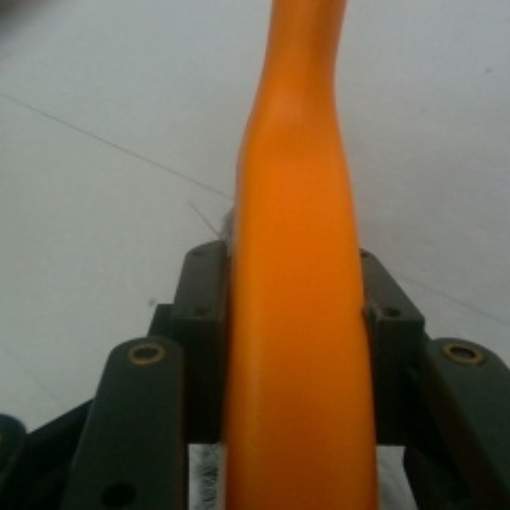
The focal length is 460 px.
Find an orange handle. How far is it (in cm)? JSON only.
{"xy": [300, 457], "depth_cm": 6.7}
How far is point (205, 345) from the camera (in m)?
0.077
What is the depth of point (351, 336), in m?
0.077
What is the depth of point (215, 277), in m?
0.091
